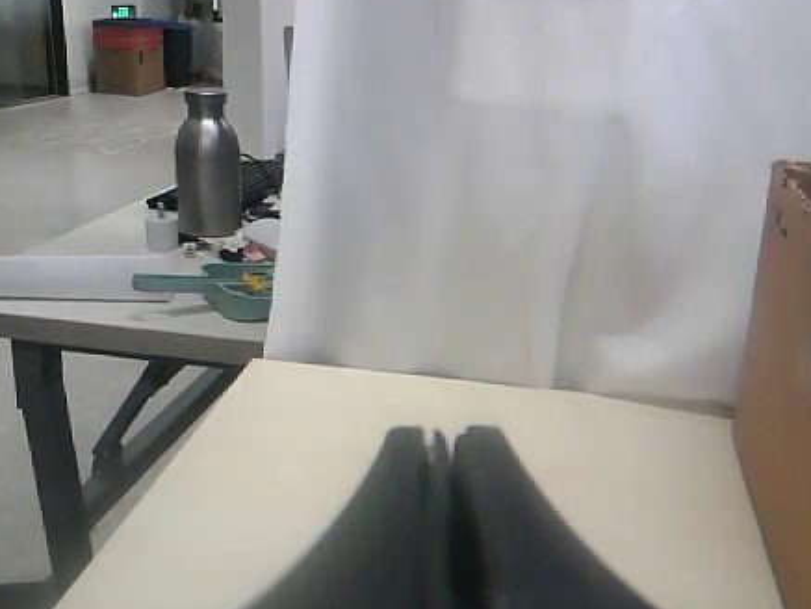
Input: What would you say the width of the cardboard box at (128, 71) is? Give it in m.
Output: 0.275 m
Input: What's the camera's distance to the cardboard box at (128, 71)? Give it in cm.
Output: 553.7 cm
